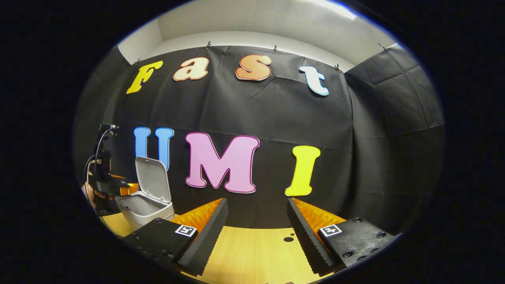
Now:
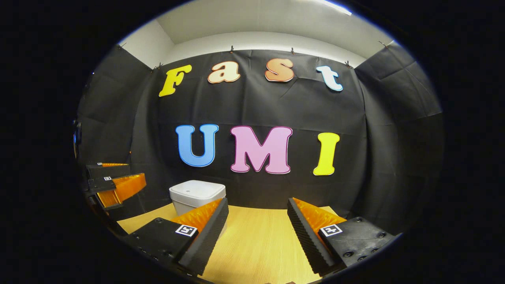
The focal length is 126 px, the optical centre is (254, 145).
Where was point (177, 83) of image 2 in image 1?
[145, 79]
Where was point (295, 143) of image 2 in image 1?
[262, 158]
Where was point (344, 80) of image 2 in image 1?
[331, 84]
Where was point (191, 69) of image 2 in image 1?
[161, 65]
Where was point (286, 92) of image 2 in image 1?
[257, 93]
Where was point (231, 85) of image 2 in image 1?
[196, 84]
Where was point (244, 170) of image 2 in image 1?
[201, 185]
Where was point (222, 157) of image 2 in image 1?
[176, 168]
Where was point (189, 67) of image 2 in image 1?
[160, 63]
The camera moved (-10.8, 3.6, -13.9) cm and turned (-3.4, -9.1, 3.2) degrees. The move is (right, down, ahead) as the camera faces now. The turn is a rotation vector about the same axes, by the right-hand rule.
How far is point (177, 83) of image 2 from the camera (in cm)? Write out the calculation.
Same point in image 1: (145, 79)
Lens distortion: too large to triangulate
Estimated depth: about 73.3 cm
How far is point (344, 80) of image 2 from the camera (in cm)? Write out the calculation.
Same point in image 1: (331, 84)
Lens distortion: too large to triangulate
Estimated depth: about 68.1 cm
